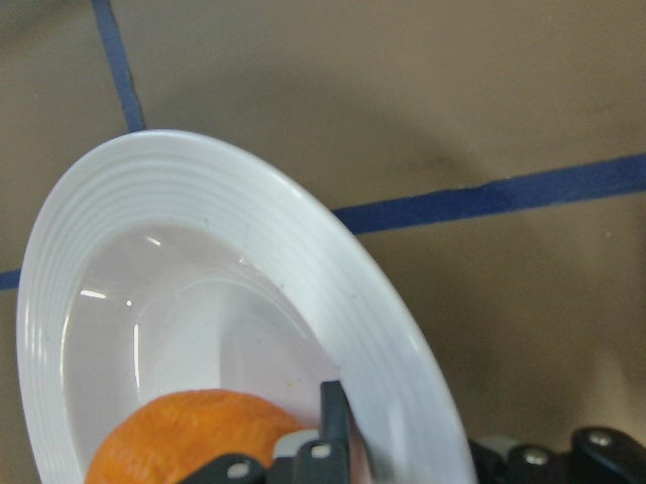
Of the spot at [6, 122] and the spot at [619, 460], the spot at [619, 460] is higher.
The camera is 145mm above the table.
